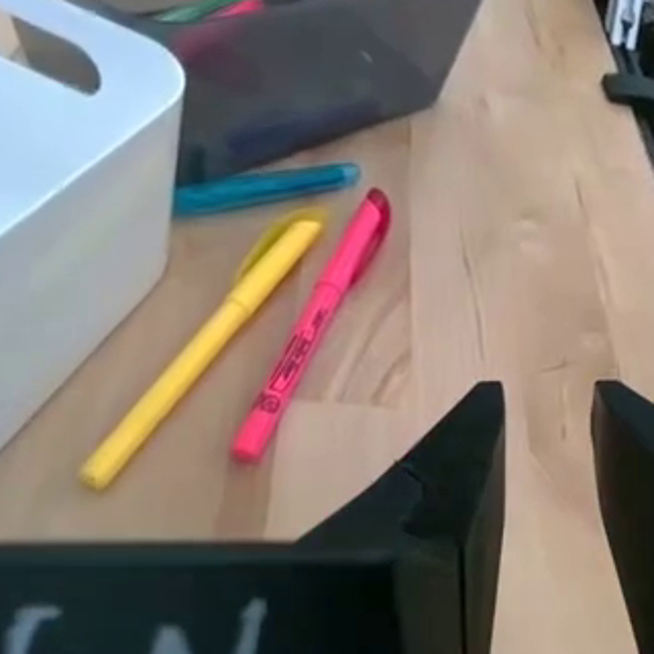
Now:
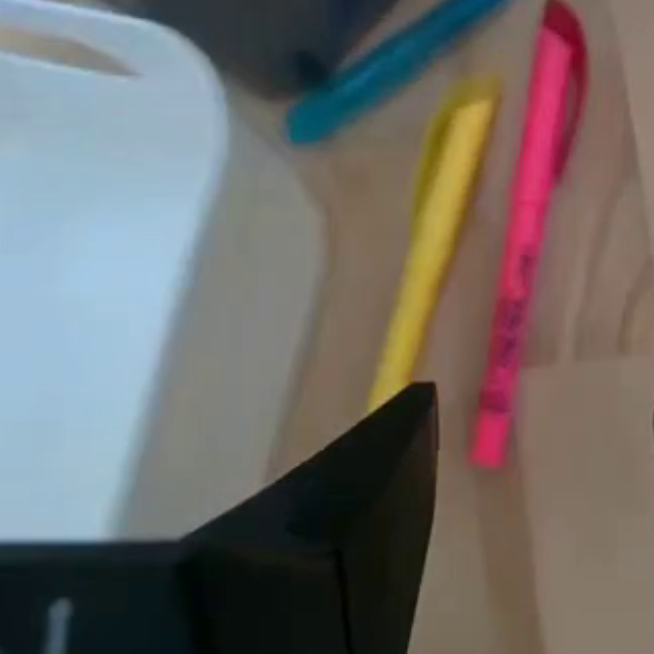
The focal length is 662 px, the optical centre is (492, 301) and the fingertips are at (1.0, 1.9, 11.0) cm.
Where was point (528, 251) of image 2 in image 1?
[323, 313]
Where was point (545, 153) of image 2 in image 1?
[350, 261]
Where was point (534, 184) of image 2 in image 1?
[338, 275]
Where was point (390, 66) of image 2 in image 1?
[253, 189]
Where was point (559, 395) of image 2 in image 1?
[318, 423]
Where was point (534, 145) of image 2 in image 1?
[344, 255]
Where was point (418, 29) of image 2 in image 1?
[279, 177]
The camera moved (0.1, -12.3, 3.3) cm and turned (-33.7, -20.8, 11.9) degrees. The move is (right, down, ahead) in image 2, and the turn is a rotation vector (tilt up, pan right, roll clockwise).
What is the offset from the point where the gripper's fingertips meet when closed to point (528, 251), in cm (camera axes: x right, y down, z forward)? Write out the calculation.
In image 1: (323, 313)
Lens distortion: small
Without the rotation = (323, 313) rotated by (33.7, 20.8, -11.9) degrees = (526, -103)
Disparity in y = -103 - 251 = -354 px
Pixels from centre = -103 - 301 = -404 px
Depth = (focal length · move down - pixels from centre · move ahead) / disparity = (662 · (-12.3) - (-404) · 3.3) / (-354) = (-8142.6 - (-1333.2)) / (-354) = -6809.4 / (-354) = 19.2 cm
Right of the camera = (x - centre x) · depth / focal length = (528 - 492) · 19.2 / 662 = 1.0 cm
Down from the camera = (y - centre y) · depth / focal length = (251 - 301) · 19.2 / 662 = -1.5 cm
Offset = (right, down, depth) - fingertips = (1.0, -1.5, 19.2) - (1.0, 1.9, 11.0) = (0.0, -3.4, 8.2) cm
Would the fingertips close on that exact spot? no
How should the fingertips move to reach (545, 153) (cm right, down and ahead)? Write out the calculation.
In image 1: (350, 261)
Lens distortion: small
Without the rotation = (350, 261) rotated by (33.7, 20.8, -11.9) degrees = (540, -184)
Disparity in y = -184 - 153 = -337 px
Pixels from centre = -184 - 301 = -485 px
Depth = (focal length · move down - pixels from centre · move ahead) / disparity = (662 · (-12.3) - (-485) · 3.3) / (-337) = (-8142.6 - (-1600.5)) / (-337) = -6542.1 / (-337) = 19.4 cm
Right of the camera = (x - centre x) · depth / focal length = (545 - 492) · 19.4 / 662 = 1.6 cm
Down from the camera = (y - centre y) · depth / focal length = (153 - 301) · 19.4 / 662 = -4.3 cm
Offset = (right, down, depth) - fingertips = (1.6, -4.3, 19.4) - (1.0, 1.9, 11.0) = (0.6, -6.2, 8.4) cm
Would the fingertips close on that exact spot? no
